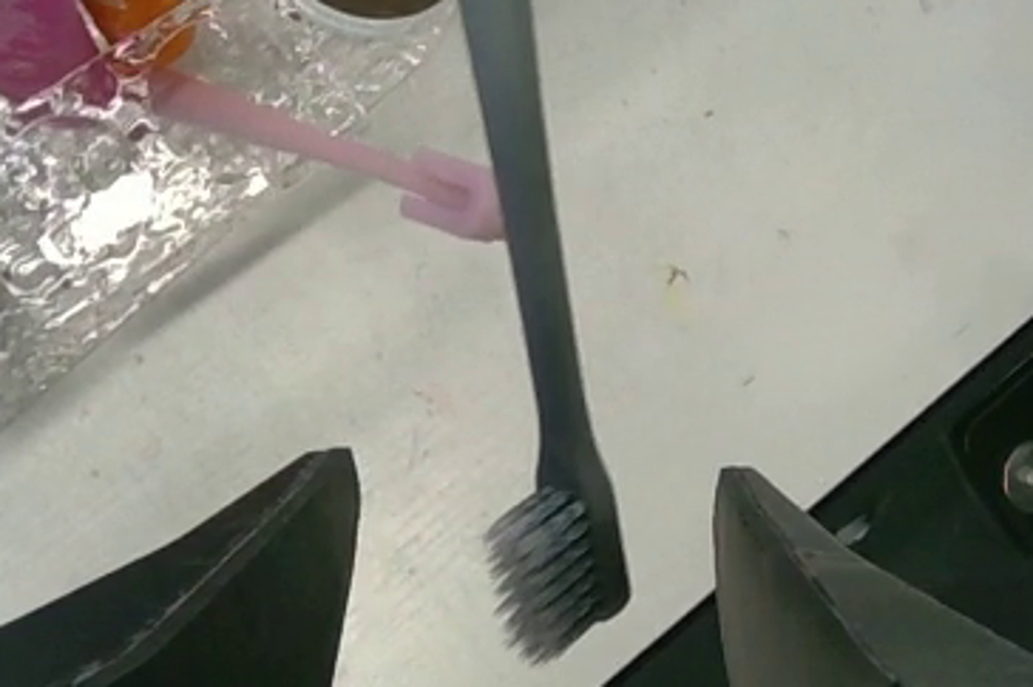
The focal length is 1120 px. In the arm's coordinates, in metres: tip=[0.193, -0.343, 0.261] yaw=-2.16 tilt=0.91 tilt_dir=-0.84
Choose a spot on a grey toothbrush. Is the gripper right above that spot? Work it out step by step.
Grey toothbrush: at (557, 543)
Spot straight below the gripper: (530, 487)
Gap right in the image ≈ 0.000 m
Gap up in the image ≈ -0.005 m
Image right, in the arm's axes = (cos(yaw), sin(yaw)) = (cos(-2.16), sin(-2.16)) = (-0.556, -0.831)
Image up, in the arm's axes = (-sin(yaw), cos(yaw)) = (0.831, -0.556)
Move = gap right * image right + gap up * image up = 0.000 * (-0.556, -0.831) + (-0.005) * (0.831, -0.556) = (-0.004, 0.003) m
New position = tip + move = (0.193, -0.343) + (-0.004, 0.003) = (0.189, -0.340) m
Length of the move = sqrt((-0.004)^2 + 0.003^2) = 0.005 m
Lined up (within 0.02 m)? 0.005 < 0.02, so yes
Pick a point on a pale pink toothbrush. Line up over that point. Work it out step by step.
Pale pink toothbrush: at (449, 191)
Spot straight below the gripper: (530, 487)
Gap right in the image ≈ 0.005 m (measured in the arm's xy plane; from this camera angle, the point appears left of the landing spot)
Gap up in the image ≈ 0.050 m
Image right, in the arm's axes = (cos(yaw), sin(yaw)) = (cos(-2.16), sin(-2.16)) = (-0.556, -0.831)
Image up, in the arm's axes = (-sin(yaw), cos(yaw)) = (0.831, -0.556)
Move = gap right * image right + gap up * image up = 0.005 * (-0.556, -0.831) + 0.050 * (0.831, -0.556) = (0.039, -0.032) m
New position = tip + move = (0.193, -0.343) + (0.039, -0.032) = (0.232, -0.375) m
Length of the move = sqrt(0.039^2 + (-0.032)^2) = 0.050 m
Lined up to begin with (within 0.02 m)? 0.050 >= 0.02, so no
